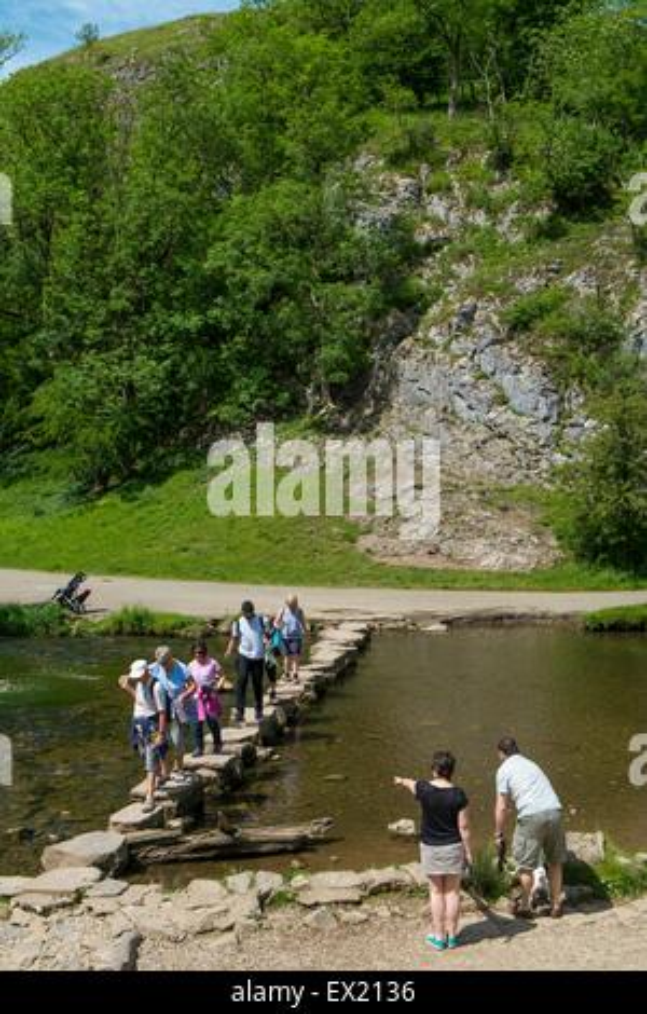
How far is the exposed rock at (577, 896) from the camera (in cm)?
1321.1
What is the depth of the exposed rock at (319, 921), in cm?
1232.0
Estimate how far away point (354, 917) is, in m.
12.422
